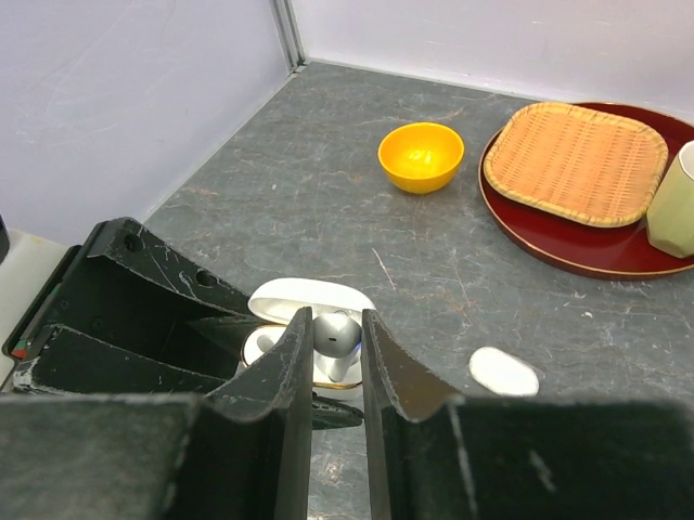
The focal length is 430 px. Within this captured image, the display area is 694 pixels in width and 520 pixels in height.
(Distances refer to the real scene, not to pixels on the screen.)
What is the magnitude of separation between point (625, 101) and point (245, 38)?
0.654 m

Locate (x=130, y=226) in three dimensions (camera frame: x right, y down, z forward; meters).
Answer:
(-0.087, -0.014, 0.171)

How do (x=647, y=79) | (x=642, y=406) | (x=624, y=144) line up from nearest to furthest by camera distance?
1. (x=642, y=406)
2. (x=624, y=144)
3. (x=647, y=79)

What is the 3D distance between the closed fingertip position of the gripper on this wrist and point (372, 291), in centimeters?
36.4

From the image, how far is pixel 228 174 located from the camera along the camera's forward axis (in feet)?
2.250

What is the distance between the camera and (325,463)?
1.332ft

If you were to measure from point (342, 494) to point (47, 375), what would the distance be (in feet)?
1.060

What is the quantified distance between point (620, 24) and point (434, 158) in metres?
0.310

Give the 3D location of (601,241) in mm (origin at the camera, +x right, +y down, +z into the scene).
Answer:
(301, -23, 493)

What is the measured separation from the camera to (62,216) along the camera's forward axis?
61.3 centimetres

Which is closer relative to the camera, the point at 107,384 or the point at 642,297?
the point at 107,384

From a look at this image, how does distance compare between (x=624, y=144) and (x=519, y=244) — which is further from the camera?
(x=624, y=144)

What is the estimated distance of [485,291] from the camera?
1.595ft

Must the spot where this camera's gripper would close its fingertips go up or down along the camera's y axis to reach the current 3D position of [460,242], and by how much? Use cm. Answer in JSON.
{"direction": "up", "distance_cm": 4.4}

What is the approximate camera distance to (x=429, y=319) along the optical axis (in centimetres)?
47.7

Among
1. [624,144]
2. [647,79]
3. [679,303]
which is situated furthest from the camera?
[647,79]

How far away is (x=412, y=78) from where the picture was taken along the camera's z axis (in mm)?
761

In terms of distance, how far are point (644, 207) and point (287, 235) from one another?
438 millimetres

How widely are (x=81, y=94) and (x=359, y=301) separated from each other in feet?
1.999

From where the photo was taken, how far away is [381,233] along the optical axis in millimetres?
561

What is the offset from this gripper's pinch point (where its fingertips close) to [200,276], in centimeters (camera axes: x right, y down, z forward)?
(-6.1, -1.4, 3.6)

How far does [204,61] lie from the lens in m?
0.730

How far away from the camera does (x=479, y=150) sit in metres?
0.624

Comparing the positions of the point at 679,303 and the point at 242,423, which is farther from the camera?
the point at 679,303

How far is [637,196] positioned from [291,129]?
520mm

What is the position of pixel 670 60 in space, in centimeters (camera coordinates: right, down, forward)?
(44.3, -27.3, 57.1)

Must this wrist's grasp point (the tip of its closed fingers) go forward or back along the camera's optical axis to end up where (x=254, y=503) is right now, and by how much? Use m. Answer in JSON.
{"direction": "back", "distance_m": 0.097}
